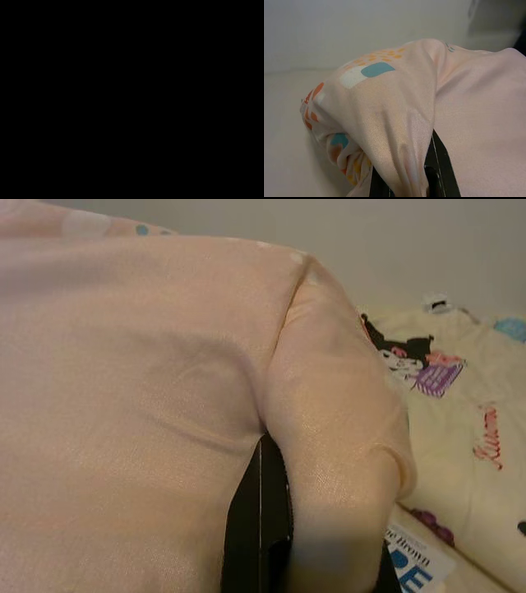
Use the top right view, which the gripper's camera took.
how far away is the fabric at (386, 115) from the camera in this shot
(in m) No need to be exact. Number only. 0.07
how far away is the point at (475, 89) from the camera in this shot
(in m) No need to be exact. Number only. 0.15
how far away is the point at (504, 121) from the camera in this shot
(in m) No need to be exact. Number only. 0.13
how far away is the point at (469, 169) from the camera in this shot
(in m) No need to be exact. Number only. 0.09
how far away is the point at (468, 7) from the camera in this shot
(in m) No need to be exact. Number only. 0.94
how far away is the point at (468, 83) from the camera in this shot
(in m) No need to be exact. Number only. 0.15
